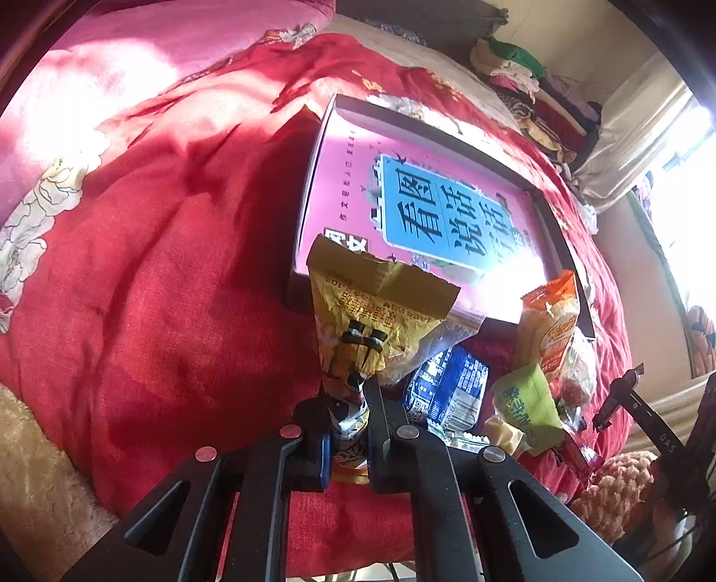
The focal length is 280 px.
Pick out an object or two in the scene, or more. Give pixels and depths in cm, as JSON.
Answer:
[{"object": "blue foil biscuit packet", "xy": [448, 389], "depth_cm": 14.5}, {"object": "crumpled yellow foil snack bag", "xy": [372, 309], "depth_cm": 8.0}, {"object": "blue title panel", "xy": [448, 220], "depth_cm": 22.8}, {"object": "light-green sachet", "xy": [525, 403], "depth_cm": 16.2}]

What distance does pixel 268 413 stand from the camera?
4.90 inches

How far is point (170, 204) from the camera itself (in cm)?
14.9

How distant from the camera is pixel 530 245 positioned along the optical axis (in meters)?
0.27

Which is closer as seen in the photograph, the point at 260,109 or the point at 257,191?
the point at 257,191

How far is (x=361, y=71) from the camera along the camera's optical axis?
12.94 inches

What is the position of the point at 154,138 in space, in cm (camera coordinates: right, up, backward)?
(-15.9, 13.5, -14.7)

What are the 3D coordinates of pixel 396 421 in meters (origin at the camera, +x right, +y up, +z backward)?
(0.014, -0.037, -0.084)

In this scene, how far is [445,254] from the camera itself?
0.21 m

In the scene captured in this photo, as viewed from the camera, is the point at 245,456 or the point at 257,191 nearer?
the point at 245,456

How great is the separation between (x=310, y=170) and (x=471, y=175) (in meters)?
0.22

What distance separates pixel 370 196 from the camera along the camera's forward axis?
0.21 m

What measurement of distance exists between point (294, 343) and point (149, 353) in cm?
7.7

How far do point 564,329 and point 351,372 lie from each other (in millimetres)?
150

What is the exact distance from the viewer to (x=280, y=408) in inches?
5.02

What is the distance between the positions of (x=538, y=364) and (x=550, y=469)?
0.12 metres

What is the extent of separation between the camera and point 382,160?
23.5 cm

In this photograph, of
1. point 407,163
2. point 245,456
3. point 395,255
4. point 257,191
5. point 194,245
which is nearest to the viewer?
point 245,456
